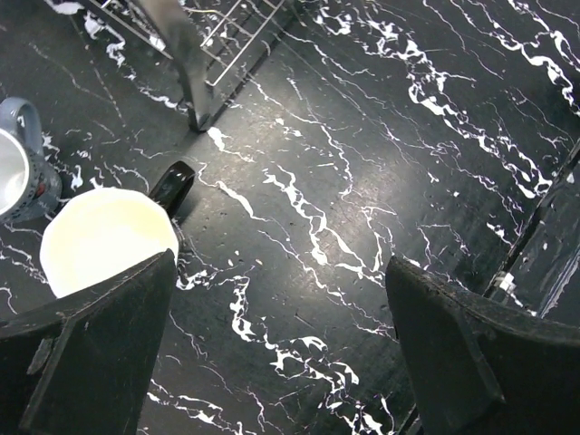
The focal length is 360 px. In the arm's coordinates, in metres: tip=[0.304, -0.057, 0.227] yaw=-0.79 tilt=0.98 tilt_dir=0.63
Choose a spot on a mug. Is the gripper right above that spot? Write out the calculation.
Mug: pixel (31, 186)
Going straight down, the gripper lands at: (237, 257)
Error right in the picture ≈ -0.153 m
Error up in the picture ≈ 0.052 m
Picture right, in the arm's axes = (cos(yaw), sin(yaw)) = (cos(-0.79), sin(-0.79)) = (0.704, -0.710)
Picture up, in the arm's axes = (-sin(yaw), cos(yaw)) = (0.710, 0.704)
Move = error right × picture right + error up × picture up = -0.153 × (0.704, -0.710) + 0.052 × (0.710, 0.704) = (-0.071, 0.145) m
New position = tip + move = (0.304, -0.057) + (-0.071, 0.145) = (0.233, 0.088) m
Length of the move = √((-0.071)² + 0.145²) = 0.161 m
Lined up (within 0.02 m)? 0.161 ≥ 0.02, so no
